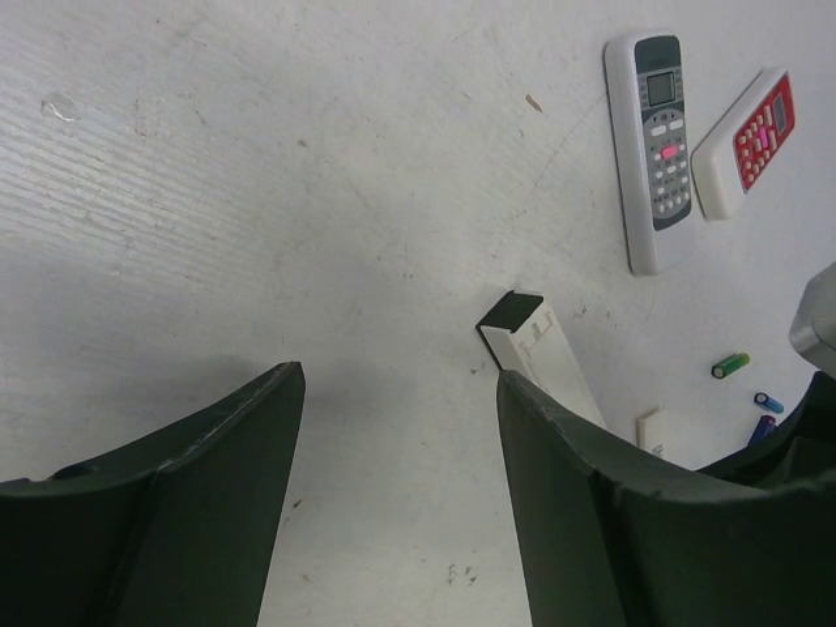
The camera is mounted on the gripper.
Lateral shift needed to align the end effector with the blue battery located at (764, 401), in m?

About 0.303 meters to the right, I think.

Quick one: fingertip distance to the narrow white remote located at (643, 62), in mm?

I estimate 226 millimeters.

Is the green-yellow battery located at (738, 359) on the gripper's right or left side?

It's right for the green-yellow battery located at (738, 359).

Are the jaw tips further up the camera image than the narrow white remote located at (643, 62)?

No.

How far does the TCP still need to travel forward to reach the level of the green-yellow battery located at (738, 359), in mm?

Roughly 148 millimeters.

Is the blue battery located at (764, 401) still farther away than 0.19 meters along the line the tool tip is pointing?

no

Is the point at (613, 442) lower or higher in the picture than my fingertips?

The point at (613, 442) is lower in the picture.

